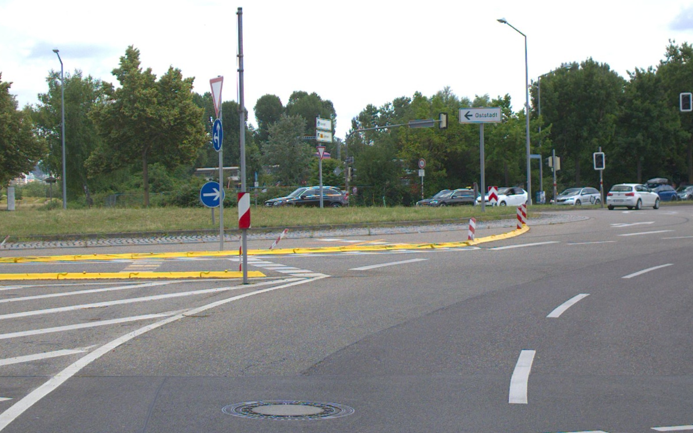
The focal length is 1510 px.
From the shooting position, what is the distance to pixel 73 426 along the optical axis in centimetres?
904

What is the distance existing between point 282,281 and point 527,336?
23.1 ft

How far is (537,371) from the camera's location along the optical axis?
466 inches

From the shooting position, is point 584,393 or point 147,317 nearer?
point 584,393

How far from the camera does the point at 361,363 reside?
39.8ft

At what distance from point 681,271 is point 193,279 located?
293 inches

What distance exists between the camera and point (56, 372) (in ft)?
37.8

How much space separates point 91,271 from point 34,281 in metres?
2.26

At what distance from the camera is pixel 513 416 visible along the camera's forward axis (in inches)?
381

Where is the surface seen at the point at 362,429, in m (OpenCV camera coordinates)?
(0.10, 1.26, 9.03)

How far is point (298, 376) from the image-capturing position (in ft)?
37.5

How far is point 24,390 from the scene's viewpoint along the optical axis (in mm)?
10515

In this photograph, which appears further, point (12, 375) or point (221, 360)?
point (221, 360)

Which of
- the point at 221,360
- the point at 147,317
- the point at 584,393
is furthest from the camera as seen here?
the point at 147,317

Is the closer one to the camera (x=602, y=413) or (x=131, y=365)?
(x=602, y=413)

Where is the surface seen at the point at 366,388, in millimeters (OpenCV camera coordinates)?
(142, 1216, 10778)

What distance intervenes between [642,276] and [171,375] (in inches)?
475

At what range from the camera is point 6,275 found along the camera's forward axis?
21.1 m

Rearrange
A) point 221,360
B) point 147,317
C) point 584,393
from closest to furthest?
point 584,393, point 221,360, point 147,317

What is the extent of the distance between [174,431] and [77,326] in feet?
20.2

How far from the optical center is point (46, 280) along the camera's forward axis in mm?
21021

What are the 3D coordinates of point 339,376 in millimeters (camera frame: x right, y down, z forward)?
(-56, 1203, 11426)

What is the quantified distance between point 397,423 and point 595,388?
2.07 meters
